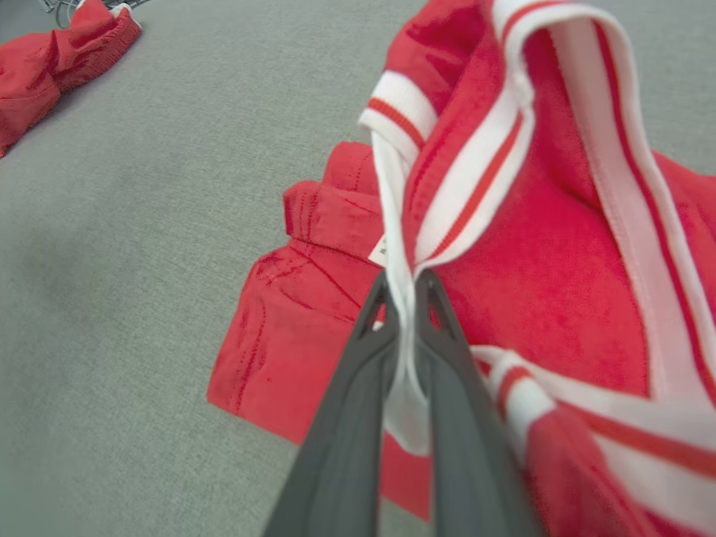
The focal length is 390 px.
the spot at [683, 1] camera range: 21.9 cm
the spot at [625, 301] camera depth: 14.7 cm
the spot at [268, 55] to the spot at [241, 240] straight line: 18.2 cm
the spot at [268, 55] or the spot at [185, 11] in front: the spot at [268, 55]
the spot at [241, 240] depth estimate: 24.4 cm
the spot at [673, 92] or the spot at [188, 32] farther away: the spot at [188, 32]
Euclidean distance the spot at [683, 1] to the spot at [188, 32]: 43.5 cm
